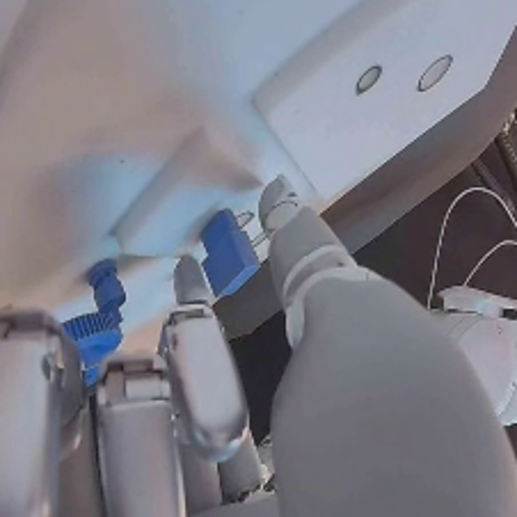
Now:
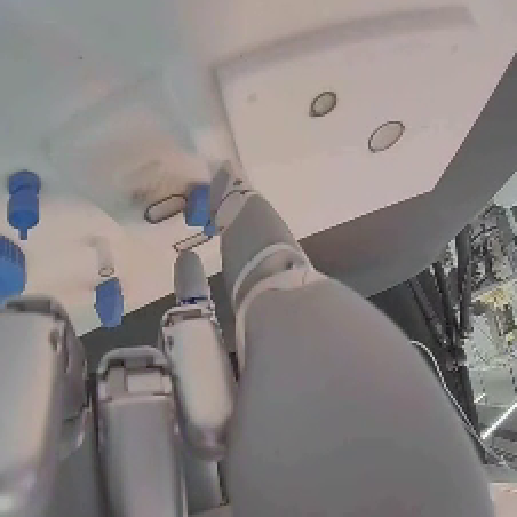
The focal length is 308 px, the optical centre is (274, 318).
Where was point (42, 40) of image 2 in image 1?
[78, 168]
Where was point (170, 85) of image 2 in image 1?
[215, 136]
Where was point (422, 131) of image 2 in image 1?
[469, 51]
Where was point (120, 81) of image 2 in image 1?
[164, 155]
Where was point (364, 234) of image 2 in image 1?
[423, 149]
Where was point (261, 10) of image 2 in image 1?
[288, 25]
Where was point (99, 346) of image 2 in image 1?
hidden
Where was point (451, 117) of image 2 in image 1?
[497, 26]
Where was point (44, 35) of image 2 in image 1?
[78, 163]
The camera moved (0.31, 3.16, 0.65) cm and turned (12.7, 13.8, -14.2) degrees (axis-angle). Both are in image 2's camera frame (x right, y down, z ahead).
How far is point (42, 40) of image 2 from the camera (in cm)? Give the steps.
Match in image 1: (78, 168)
Lens distortion: too large to triangulate
Depth ~ 6.1 cm
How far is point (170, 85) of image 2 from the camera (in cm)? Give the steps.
Match in image 1: (215, 136)
Lens distortion: too large to triangulate
Depth ~ 9.3 cm
